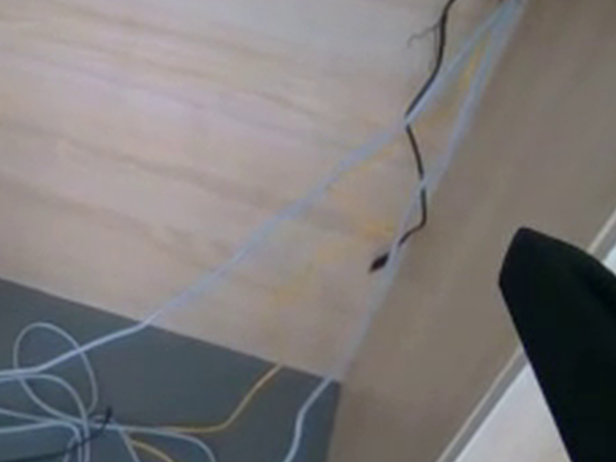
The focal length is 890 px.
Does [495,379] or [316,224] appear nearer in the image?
[495,379]

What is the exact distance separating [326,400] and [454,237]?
1.568 feet

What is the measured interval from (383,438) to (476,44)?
407 millimetres

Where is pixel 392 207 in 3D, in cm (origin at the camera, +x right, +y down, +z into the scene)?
(9.6, -2.5, 114.5)

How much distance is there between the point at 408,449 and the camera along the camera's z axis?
0.841m

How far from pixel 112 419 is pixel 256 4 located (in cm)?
59.2

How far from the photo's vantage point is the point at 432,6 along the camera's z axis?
97.1 cm

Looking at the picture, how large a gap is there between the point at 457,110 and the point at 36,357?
661mm

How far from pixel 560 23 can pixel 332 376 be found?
2.275 ft

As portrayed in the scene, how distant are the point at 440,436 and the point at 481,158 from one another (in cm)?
29.1

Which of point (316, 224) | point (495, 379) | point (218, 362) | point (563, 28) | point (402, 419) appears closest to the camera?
point (495, 379)

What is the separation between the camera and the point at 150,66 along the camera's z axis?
3.450 ft

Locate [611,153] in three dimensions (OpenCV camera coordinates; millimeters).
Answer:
(179, -45, 609)

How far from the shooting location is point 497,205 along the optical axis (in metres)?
0.814

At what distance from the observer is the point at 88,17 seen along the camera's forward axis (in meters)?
1.020

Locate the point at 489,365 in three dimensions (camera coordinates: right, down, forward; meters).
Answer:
(0.128, 0.100, 0.697)

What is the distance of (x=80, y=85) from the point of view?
1.079 metres

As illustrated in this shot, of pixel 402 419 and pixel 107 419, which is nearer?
pixel 402 419

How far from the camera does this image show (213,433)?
125.0 cm

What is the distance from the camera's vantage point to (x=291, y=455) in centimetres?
125.9

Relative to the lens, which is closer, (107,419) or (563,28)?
(563,28)

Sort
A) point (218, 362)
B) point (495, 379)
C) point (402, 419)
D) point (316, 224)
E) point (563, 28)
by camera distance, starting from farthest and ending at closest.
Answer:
1. point (218, 362)
2. point (316, 224)
3. point (402, 419)
4. point (563, 28)
5. point (495, 379)

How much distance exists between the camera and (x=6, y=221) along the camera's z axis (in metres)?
1.248
